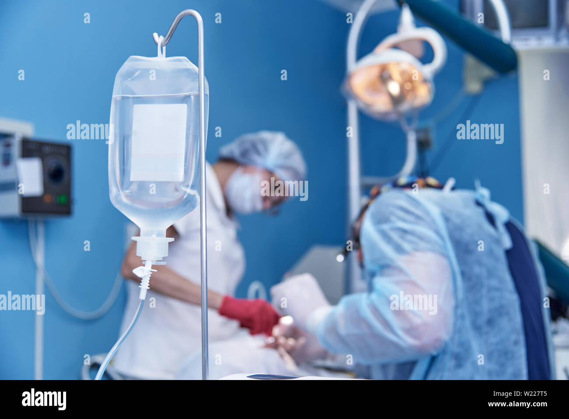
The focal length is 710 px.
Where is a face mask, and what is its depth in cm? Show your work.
Pixel: (244, 191)
Edges: (239, 167), (248, 213)
Size in the image = √((248 - 239)² + (213 - 167)²) = 47 px
Real size ≈ 13.9 cm
Distance = focal length × real size / size in the image = 710 × 13.9 / 47 = 210.0 cm
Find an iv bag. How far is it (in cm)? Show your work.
Pixel: (155, 141)
Edges: (151, 235), (159, 56)
Size in the image = √((159 - 151)² + (235 - 56)²) = 179 px
Real size ≈ 28.2 cm
Distance = focal length × real size / size in the image = 710 × 28.2 / 179 = 111.9 cm
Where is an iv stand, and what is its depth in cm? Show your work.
Pixel: (203, 165)
Edges: (189, 8), (206, 378)
Size in the image = √((206 - 189)² + (378 - 8)²) = 370 px
Real size ≈ 57.1 cm
Distance = focal length × real size / size in the image = 710 × 57.1 / 370 = 109.6 cm
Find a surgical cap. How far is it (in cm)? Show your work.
Pixel: (268, 153)
Edges: (223, 146), (305, 164)
Size in the image = √((305 - 223)² + (164 - 146)²) = 84 px
Real size ≈ 24.8 cm
Distance = focal length × real size / size in the image = 710 × 24.8 / 84 = 209.6 cm
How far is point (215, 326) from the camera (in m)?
1.963
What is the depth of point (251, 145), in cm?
209.7
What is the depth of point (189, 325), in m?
1.924
